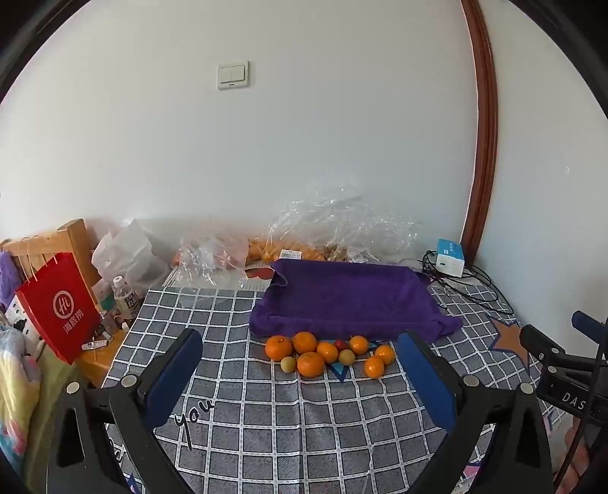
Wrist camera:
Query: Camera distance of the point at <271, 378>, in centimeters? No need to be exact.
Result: Somewhere near 32 cm.
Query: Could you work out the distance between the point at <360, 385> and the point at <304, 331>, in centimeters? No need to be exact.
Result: Estimated: 13 cm.
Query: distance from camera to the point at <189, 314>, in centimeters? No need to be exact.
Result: Close to 42 cm.
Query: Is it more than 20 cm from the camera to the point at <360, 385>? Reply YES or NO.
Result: YES
